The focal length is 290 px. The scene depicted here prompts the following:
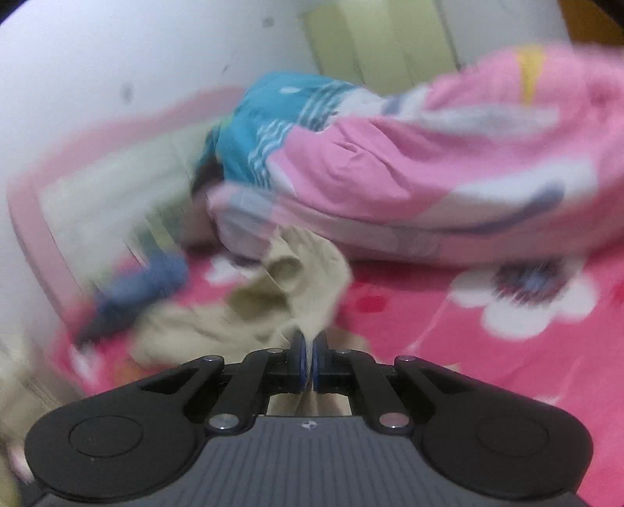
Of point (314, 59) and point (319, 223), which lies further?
point (314, 59)

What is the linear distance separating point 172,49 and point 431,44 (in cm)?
160.8

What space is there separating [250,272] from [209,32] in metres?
1.514

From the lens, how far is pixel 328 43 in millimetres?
1805

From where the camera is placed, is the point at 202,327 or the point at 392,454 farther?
the point at 202,327

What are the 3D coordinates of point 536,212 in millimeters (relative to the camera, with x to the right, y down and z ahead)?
(314, -77, 317)

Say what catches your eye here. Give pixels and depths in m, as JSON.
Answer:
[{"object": "big pink duvet", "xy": [448, 155], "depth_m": 0.412}]

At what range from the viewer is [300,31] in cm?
176.6

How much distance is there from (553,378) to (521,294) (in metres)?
0.164

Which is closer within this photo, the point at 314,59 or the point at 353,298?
the point at 353,298

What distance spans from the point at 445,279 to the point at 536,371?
0.233 m

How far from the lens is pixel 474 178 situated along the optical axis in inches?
14.29

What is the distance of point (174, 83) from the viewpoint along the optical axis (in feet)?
3.666

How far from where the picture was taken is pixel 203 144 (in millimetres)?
1241

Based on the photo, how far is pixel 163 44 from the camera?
3.378ft

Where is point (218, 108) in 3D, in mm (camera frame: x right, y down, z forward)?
(-473, -812, 1304)

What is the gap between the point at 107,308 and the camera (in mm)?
571

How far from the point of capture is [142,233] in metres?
0.968
